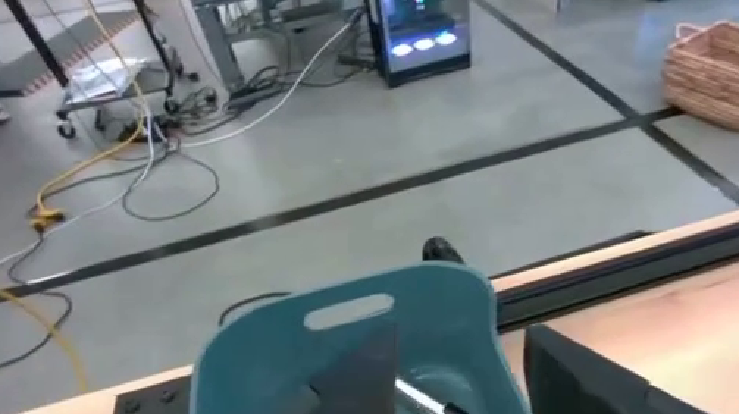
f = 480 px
Relative to where the jaws point in the wrist view, the silver battery at 432,405 is 4.3 inches down.
The silver battery at 432,405 lies ahead of the gripper tips, along the gripper axis, by 5.0 inches.
